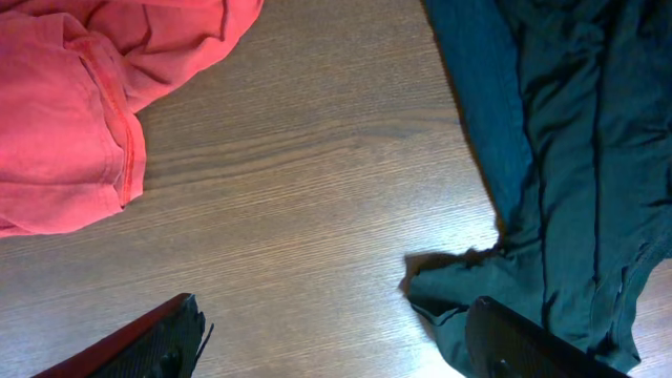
The dark garment at pixel <568, 137> and pixel <368, 361> are 26.7 cm apart.
The distance from the camera to the dark garment at pixel <568, 137> is 28.1 cm.
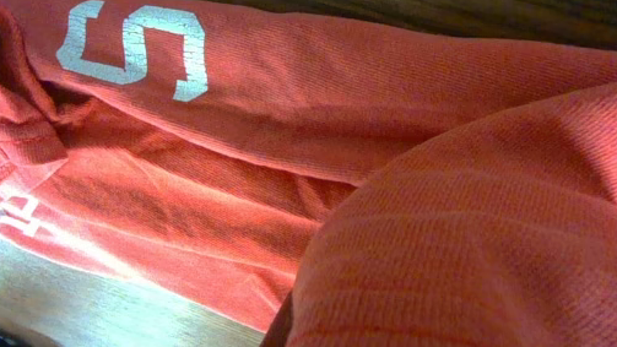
Pixel <291, 226> and pixel <605, 99> are 9.4 cm apart.
The distance from the camera to pixel <605, 99> is 8.6 cm.
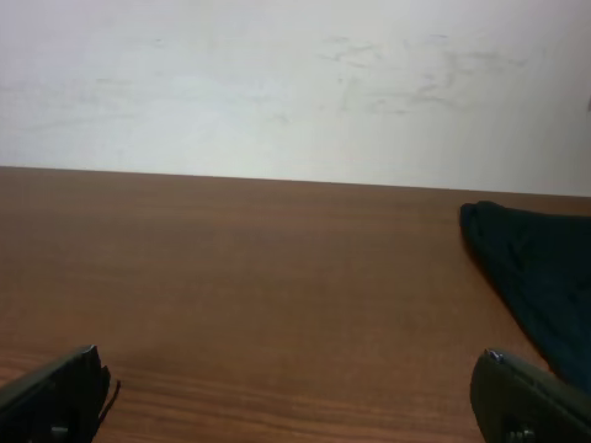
Pixel <575, 54> and the garment at pixel <575, 295> are 32.0 cm apart.
The distance from the camera to the garment at pixel <575, 295> is 37.2 cm.
